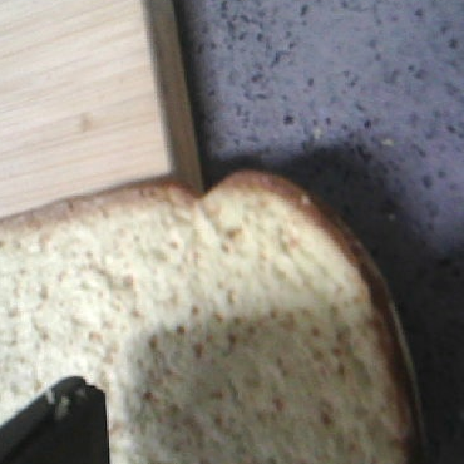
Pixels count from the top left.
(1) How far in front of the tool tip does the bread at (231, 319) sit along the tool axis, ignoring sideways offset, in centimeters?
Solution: Roughly 2.2 cm.
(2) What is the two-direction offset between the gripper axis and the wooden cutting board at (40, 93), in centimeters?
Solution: Move the gripper 7.1 cm to the left and 5.1 cm up.
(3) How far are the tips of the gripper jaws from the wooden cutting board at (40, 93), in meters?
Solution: My estimate: 0.115 m.
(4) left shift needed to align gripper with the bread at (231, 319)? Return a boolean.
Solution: true
